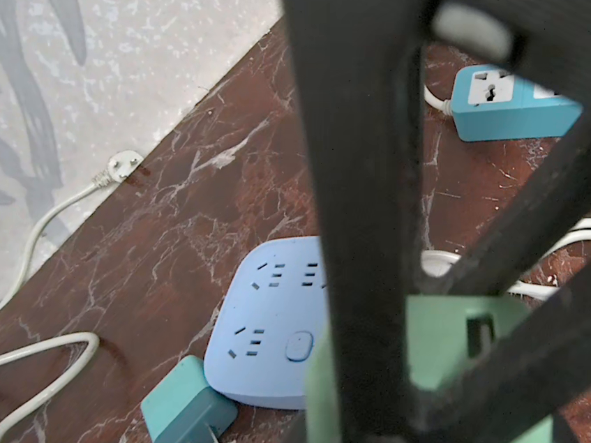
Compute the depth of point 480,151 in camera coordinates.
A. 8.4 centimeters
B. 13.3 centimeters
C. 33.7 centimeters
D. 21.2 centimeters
C.
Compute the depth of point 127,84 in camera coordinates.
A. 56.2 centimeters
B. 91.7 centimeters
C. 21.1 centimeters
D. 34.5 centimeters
A.
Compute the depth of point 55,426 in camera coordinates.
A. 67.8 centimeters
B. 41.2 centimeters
B.
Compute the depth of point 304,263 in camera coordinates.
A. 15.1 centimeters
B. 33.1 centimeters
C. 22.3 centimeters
B.
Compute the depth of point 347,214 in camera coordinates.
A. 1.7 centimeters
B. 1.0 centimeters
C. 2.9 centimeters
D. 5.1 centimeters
D.
